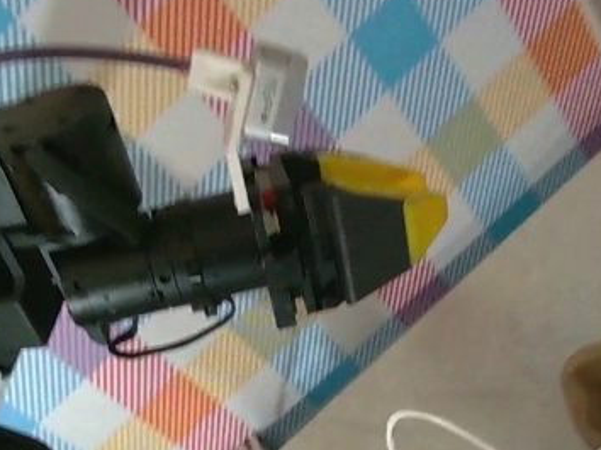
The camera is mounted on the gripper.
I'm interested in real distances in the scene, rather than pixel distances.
(1) How far would I have to move to get from the spot at (x=476, y=241) to the spot at (x=323, y=343) in a straight line?
Solution: That's roughly 26.2 cm.
(2) closest to cam between the spot at (x=124, y=121) and the spot at (x=323, y=343)?
Solution: Pretty sure it's the spot at (x=124, y=121).
(3) I want to know how far the spot at (x=462, y=77) is from the camera.
Solution: Its depth is about 88.2 cm.
(4) What is the distance between the spot at (x=523, y=270) and the spot at (x=124, y=121), measured point to point?
Solution: Just about 51.8 cm.
(5) Is the spot at (x=476, y=241) more in the foreground than the spot at (x=544, y=306)?
Solution: No.
(6) What's the depth to the spot at (x=523, y=270)?
Solution: I'd say 86.2 cm.
(7) Tell me the distance from the viewpoint to the spot at (x=469, y=140).
Solution: The camera is 91.9 cm from the spot at (x=469, y=140).
